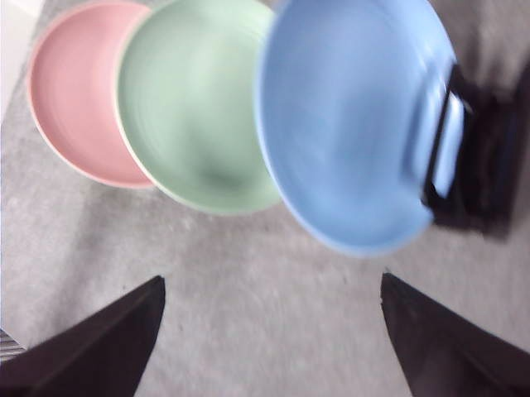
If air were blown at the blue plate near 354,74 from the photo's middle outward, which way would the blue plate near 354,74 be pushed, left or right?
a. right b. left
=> a
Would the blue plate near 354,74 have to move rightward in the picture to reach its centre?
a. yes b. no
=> b
